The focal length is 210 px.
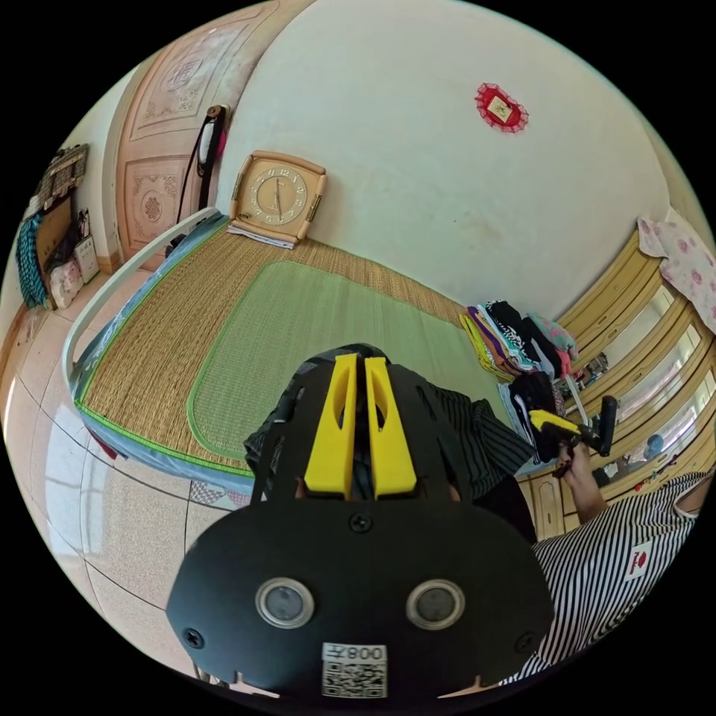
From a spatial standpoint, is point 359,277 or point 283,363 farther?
point 359,277

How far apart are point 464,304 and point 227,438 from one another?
5.680 feet

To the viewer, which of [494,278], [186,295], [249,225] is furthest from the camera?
[494,278]

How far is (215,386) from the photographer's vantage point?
478mm

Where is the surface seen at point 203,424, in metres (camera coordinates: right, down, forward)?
(-0.378, 0.146, 0.412)

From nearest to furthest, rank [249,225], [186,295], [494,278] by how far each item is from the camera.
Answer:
1. [186,295]
2. [249,225]
3. [494,278]

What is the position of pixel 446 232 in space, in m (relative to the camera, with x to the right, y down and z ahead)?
(0.534, -0.809, 1.081)

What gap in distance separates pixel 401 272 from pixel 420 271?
0.427ft

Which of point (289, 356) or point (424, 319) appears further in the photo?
point (424, 319)

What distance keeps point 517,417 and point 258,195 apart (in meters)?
1.85

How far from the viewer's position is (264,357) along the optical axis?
598 millimetres

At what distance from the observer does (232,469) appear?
0.39 metres

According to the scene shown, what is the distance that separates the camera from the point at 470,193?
86.3 cm

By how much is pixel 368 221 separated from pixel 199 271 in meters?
0.91

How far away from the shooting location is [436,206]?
95.4 centimetres

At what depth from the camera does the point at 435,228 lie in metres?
1.07

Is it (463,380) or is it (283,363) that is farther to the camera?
(463,380)

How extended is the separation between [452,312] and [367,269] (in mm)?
677

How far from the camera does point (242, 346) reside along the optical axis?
0.58 meters

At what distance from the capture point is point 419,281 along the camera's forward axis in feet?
4.52

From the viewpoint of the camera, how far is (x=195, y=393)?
440mm

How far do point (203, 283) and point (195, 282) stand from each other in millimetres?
41

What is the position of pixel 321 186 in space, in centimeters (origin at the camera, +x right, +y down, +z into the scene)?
(-18.8, -87.8, 80.8)
